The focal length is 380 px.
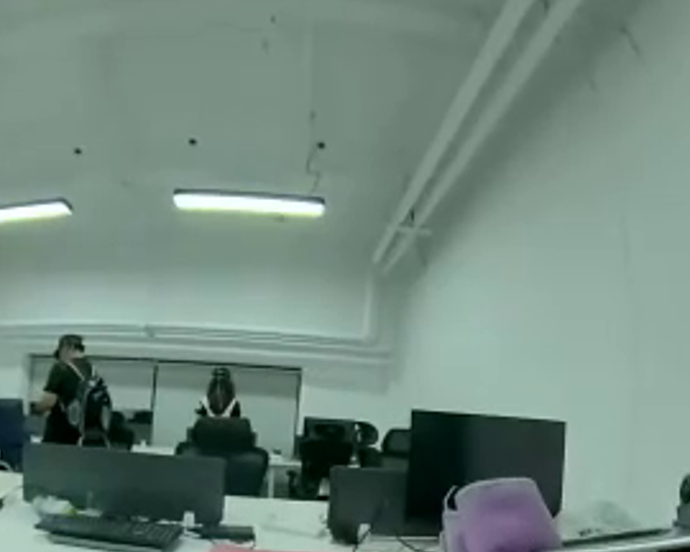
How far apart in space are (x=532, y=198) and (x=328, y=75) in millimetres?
1580

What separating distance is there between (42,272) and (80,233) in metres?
0.674

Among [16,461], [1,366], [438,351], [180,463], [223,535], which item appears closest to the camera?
[223,535]

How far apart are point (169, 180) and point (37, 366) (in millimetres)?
2972

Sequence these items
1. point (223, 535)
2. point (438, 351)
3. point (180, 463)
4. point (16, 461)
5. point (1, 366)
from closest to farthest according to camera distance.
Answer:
point (223, 535) → point (180, 463) → point (16, 461) → point (438, 351) → point (1, 366)

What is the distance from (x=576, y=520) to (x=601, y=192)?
1.339 metres

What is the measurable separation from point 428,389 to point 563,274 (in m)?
1.775

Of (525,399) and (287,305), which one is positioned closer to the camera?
(525,399)

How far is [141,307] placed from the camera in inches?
157.35

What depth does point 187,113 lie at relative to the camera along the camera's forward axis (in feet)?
9.998

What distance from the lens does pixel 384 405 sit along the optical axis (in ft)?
14.061

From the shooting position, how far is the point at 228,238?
4.354m

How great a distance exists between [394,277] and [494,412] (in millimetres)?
2502

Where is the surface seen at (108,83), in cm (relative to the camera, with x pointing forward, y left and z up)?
(265.3, 164.1, 155.7)

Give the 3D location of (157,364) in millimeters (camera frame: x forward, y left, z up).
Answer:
(4255, 2259, -957)

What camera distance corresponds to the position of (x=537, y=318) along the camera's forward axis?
1992 mm

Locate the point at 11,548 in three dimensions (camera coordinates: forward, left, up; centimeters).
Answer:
(59.9, 87.5, -63.5)

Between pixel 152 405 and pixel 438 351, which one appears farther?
pixel 152 405

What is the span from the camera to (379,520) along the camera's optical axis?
3.722 ft

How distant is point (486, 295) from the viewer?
8.518 ft

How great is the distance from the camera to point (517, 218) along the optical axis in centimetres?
235.8

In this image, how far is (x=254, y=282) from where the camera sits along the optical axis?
4220mm

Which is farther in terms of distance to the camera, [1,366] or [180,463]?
[1,366]
